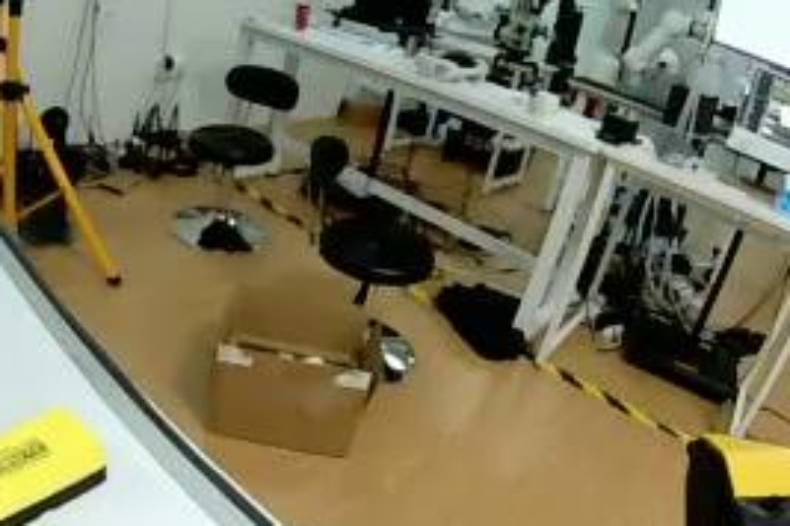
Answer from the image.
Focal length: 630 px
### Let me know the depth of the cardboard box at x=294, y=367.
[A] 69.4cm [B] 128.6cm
B

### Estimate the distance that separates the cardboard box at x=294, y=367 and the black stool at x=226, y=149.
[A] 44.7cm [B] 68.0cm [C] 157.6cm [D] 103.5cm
D

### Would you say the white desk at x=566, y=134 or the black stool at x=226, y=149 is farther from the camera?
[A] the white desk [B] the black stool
B

